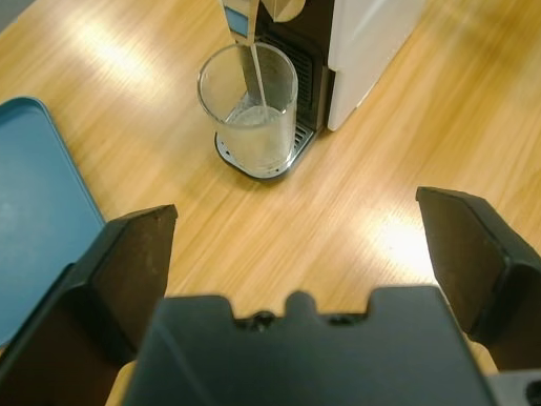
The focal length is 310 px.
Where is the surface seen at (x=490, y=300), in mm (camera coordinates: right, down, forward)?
(56, 25, 74)

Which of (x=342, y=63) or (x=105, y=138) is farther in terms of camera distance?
(x=105, y=138)

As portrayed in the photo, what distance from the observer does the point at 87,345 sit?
7.8cm

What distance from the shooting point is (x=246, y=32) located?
0.663 feet

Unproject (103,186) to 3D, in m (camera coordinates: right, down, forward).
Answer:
(-0.172, -0.016, 0.339)

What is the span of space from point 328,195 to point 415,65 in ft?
0.619

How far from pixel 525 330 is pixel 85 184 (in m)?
0.365

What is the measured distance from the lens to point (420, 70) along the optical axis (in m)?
0.357

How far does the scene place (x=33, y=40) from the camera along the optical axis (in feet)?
1.340

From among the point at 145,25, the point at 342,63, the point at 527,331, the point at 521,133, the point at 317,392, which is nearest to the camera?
the point at 317,392

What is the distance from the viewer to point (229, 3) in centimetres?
19.4

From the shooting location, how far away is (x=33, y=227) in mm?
327

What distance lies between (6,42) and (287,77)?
1.282 feet

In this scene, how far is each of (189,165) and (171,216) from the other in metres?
0.228

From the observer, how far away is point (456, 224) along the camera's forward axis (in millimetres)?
90

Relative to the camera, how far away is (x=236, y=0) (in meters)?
0.189

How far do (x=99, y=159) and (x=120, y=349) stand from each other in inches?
12.19

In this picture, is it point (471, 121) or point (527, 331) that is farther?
point (471, 121)

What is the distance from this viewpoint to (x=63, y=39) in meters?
0.406

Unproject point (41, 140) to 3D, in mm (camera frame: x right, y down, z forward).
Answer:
(-246, -66, 359)

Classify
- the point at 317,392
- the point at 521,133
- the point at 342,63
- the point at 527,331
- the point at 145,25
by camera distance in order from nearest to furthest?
the point at 317,392
the point at 527,331
the point at 342,63
the point at 521,133
the point at 145,25

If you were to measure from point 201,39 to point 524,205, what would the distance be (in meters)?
0.401

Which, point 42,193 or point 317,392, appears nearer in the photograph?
point 317,392
